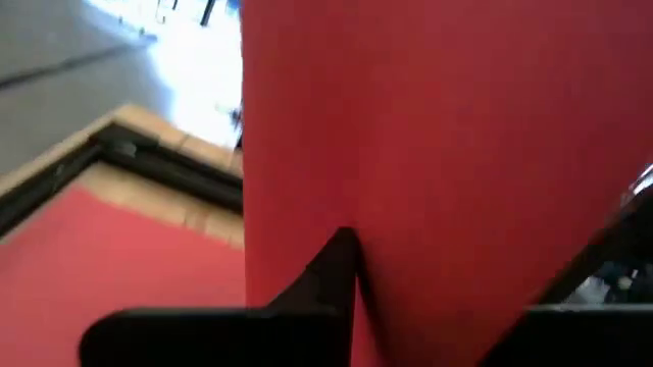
- For the spot at <277, 57> and the spot at <84, 47>, which is farther from the camera? Reply in plain English.
- From the camera's viewpoint, the farther of the spot at <277, 57> and the spot at <84, 47> is the spot at <84, 47>.
- What's the distance from my viewpoint to the spot at <181, 216>? Use centimeters. Reply in plain English.
- From where the picture was taken, the spot at <181, 216> is about 37.9 centimeters away.
- Between the spot at <297, 298> and the spot at <92, 89>, what's the distance? Use centimeters. Reply in plain English.
- Straight-line distance, the spot at <297, 298> to the spot at <92, 89>: 261.4 centimeters.
